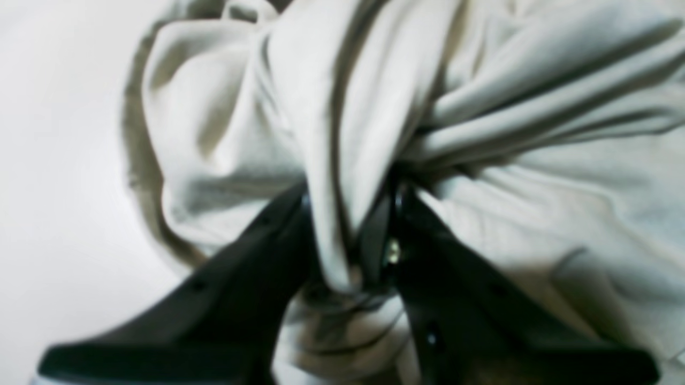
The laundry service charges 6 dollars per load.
[request] Give me the range from the camera to point (175, 217). Reply in plain English.
[reply] Looking through the camera, point (175, 217) is about 11.3 centimetres away.
[request] What's the depth of point (383, 289) in this frame? Reply in plain English.
[reply] From where the picture was taken, point (383, 289) is about 10.2 centimetres away.
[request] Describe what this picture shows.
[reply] A close-up of bunched-up, pale greyish-white fabric against a plain light background, with dark gripper fingers at the bottom edge.
[request] is point (44, 181) nearer to camera compared to the point at (482, 133)
[reply] no
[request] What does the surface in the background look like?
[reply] It is a plain, pale, whitish surface.
[request] Could you tell me how far apart the point at (482, 133) and point (44, 181) really are? Reply in plain English.
[reply] The distance separating the point at (482, 133) and point (44, 181) is roughly 18.6 centimetres.
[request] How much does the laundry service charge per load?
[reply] It charges 6 dollars per load.
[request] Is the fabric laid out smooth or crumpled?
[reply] Crumpled
